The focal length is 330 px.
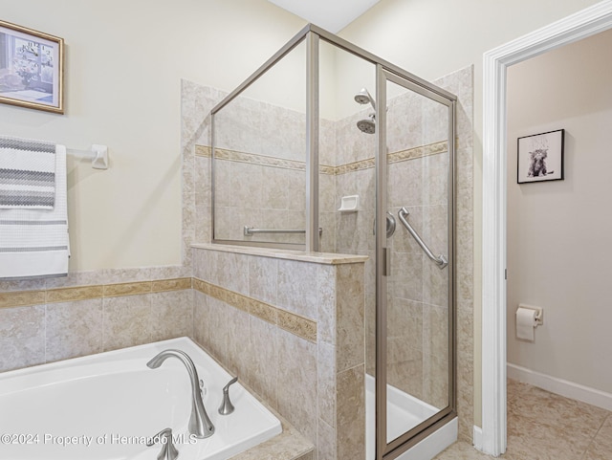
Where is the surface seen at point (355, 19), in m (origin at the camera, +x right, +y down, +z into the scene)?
(0.37, -1.59, 2.49)

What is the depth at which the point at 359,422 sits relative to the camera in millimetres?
1099

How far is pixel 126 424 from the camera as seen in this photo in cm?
142

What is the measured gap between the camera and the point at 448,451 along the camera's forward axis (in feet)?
5.50

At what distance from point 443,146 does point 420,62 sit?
0.63 metres

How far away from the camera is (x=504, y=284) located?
5.48 ft

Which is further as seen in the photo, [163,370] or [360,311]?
[163,370]

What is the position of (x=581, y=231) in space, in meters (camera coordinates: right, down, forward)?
(1.84, 0.01, 2.19)

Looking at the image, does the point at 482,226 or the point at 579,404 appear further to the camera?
the point at 579,404

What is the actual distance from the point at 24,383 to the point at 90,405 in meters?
0.29

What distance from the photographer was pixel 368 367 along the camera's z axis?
1.38 metres

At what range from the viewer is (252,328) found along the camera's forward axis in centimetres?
143

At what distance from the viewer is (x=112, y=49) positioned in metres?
1.77

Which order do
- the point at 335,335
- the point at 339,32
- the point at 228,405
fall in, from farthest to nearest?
1. the point at 339,32
2. the point at 228,405
3. the point at 335,335

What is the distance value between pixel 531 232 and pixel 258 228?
2.06 meters

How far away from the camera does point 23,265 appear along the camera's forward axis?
1.46 metres

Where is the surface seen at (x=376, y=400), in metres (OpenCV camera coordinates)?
(0.30, 0.72, 1.39)

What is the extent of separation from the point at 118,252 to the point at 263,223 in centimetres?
84

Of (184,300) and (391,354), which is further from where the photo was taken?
(184,300)

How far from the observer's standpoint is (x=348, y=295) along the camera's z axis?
1.06 metres

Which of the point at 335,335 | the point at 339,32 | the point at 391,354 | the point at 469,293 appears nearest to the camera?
the point at 335,335

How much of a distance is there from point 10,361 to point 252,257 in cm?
126

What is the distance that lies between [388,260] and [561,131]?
179 centimetres
